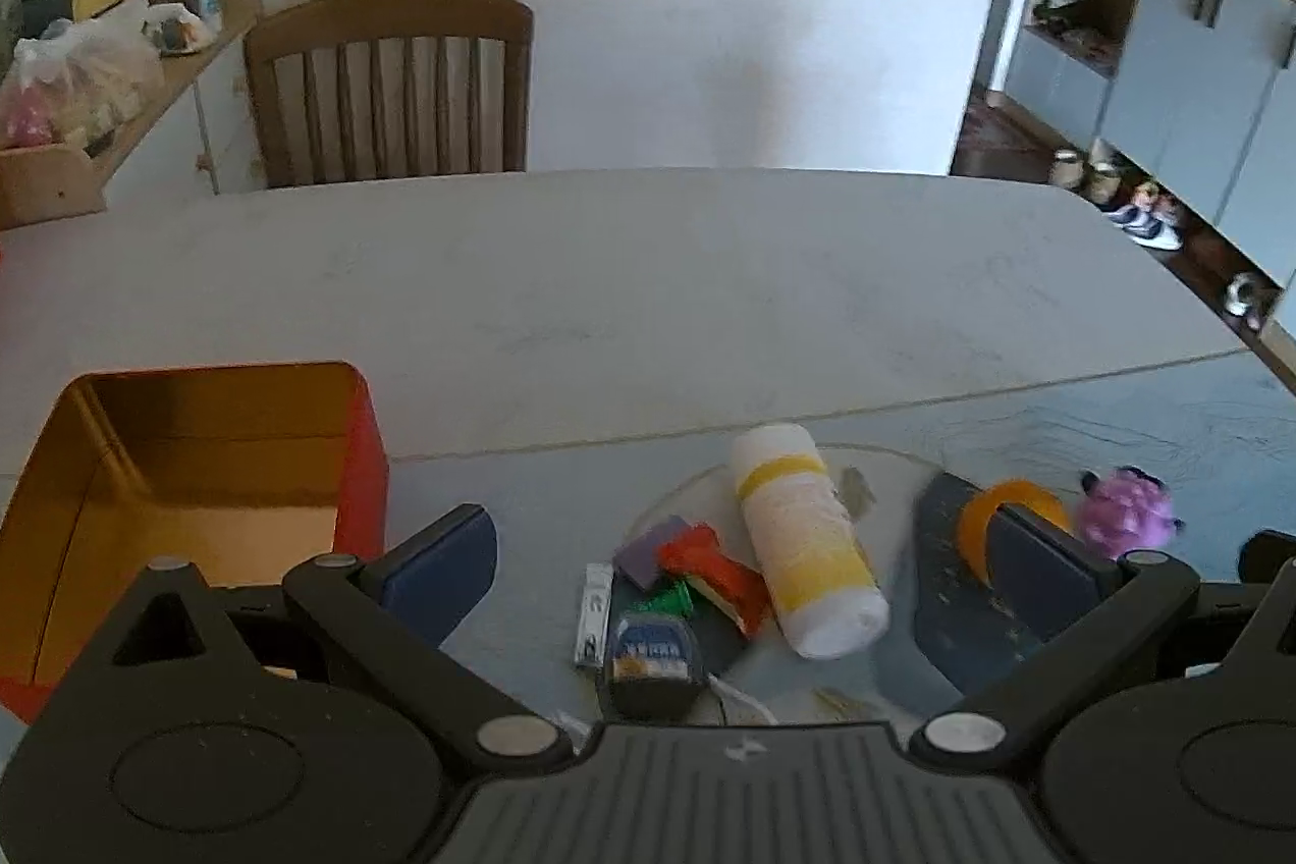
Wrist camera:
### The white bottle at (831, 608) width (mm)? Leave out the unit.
43

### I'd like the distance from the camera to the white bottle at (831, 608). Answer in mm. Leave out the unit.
292

